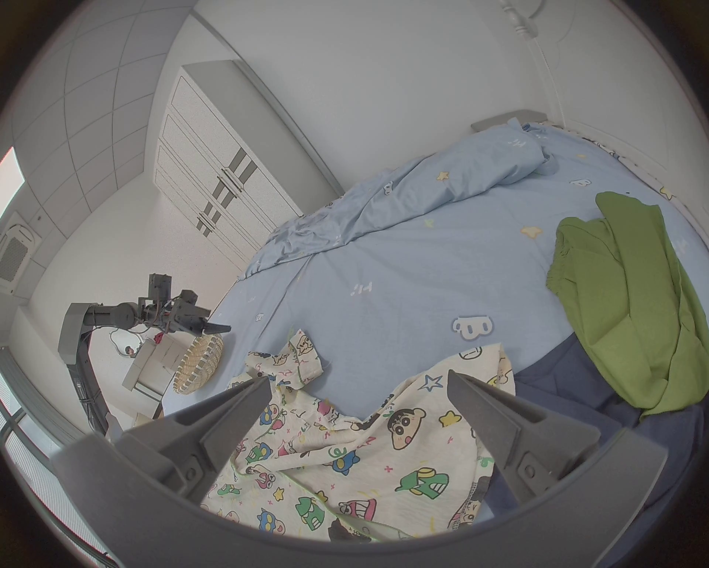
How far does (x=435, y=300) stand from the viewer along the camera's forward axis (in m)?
0.277

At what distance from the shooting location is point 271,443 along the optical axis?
0.245 meters

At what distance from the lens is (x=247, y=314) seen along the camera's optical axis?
0.684m

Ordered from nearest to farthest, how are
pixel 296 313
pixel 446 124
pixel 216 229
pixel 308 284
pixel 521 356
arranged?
pixel 521 356
pixel 296 313
pixel 308 284
pixel 446 124
pixel 216 229

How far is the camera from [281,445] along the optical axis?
0.233 m

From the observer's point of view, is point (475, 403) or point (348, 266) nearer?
point (475, 403)

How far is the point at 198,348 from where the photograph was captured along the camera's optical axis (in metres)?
0.649

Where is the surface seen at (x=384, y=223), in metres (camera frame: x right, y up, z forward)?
(0.086, 0.170, 0.520)

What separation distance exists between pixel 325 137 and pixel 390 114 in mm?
533

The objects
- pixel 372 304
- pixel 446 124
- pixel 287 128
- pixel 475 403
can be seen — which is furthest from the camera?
pixel 287 128

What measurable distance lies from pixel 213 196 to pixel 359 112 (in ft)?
4.590

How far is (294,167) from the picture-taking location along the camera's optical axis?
4.191 feet

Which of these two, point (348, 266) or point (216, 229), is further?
point (216, 229)

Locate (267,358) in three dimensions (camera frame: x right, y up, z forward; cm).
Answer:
(-18.4, -15.8, 37.5)

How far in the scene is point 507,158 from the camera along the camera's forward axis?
320mm

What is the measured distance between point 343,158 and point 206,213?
1.457 metres

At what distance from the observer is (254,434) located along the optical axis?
0.269 metres

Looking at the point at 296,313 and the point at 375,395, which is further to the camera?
the point at 296,313

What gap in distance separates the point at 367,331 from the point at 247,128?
1.496 m

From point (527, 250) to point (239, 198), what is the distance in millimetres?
1753

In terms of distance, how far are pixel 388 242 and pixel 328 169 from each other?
1368 mm

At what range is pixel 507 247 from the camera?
252 millimetres

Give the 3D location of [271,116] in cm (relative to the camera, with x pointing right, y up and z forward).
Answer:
(-63.5, 130.8, 112.2)
